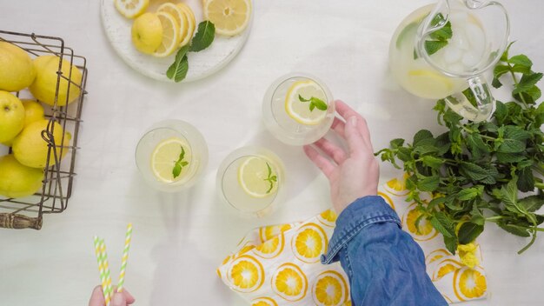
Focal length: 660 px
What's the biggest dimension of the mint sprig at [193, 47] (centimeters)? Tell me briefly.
Probably 9.5 centimeters.

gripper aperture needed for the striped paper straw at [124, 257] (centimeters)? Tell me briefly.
Somewhere near 0.7 centimeters.

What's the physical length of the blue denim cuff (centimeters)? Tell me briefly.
My estimate is 10.5 centimeters.

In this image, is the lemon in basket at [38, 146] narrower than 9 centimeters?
Yes

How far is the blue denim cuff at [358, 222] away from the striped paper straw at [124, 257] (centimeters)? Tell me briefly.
About 29.0 centimeters apart.

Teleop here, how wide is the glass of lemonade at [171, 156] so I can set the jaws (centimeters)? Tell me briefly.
Best guess: 9.3 centimeters.

